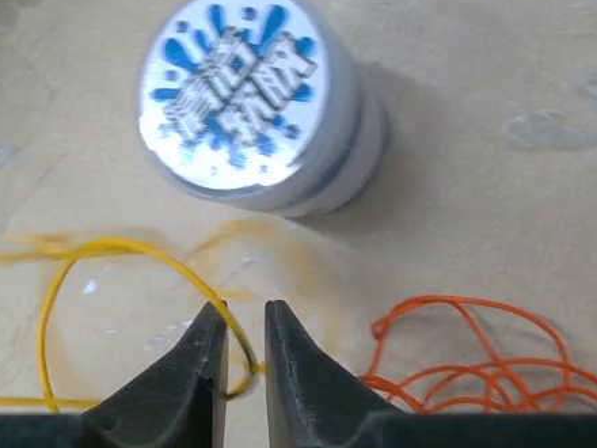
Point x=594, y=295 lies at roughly 200 mm from the camera.
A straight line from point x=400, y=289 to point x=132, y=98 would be 143 mm long.
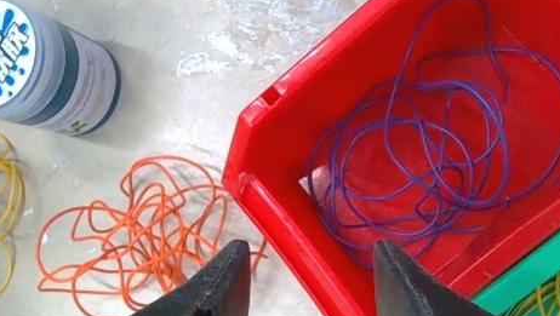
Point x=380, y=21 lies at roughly 223 mm from the camera.
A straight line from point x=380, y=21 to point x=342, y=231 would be 119 mm long.
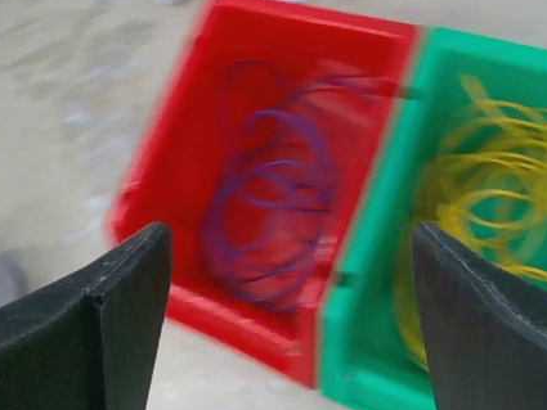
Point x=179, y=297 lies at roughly 301 mm from the camera.
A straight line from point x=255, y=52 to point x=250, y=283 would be 135 mm long.
